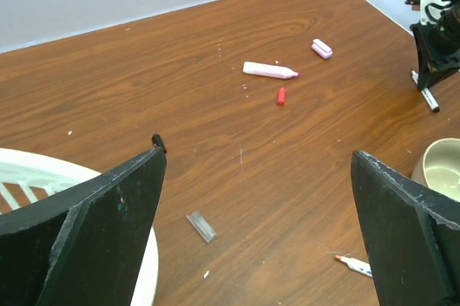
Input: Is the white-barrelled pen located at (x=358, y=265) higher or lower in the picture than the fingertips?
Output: lower
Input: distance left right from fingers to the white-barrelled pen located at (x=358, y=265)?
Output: right by 11.0cm
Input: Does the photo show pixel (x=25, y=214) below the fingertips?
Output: yes
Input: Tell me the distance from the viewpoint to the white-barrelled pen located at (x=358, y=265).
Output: 41.3cm
